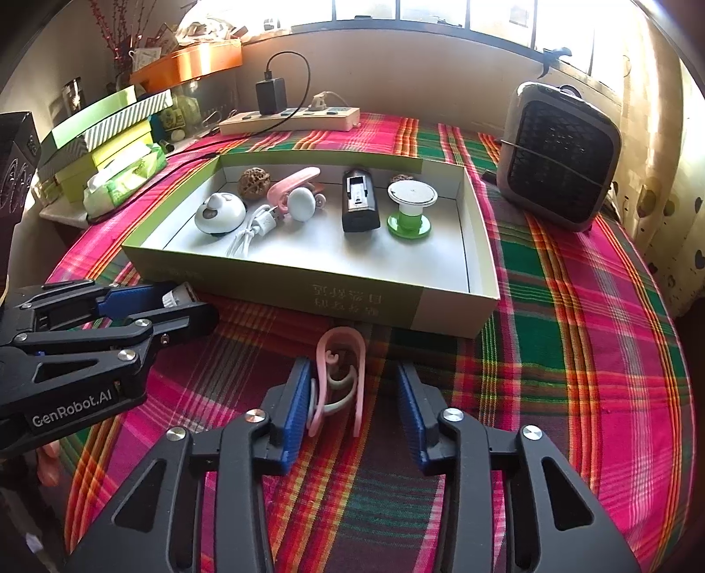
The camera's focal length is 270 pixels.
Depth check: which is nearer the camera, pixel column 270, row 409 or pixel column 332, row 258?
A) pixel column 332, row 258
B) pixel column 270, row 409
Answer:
B) pixel column 270, row 409
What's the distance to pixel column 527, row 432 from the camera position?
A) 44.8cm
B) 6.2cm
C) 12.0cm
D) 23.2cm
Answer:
B) 6.2cm
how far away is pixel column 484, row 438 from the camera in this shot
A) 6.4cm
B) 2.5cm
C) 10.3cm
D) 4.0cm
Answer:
A) 6.4cm
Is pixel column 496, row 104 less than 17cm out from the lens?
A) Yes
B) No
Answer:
B) No
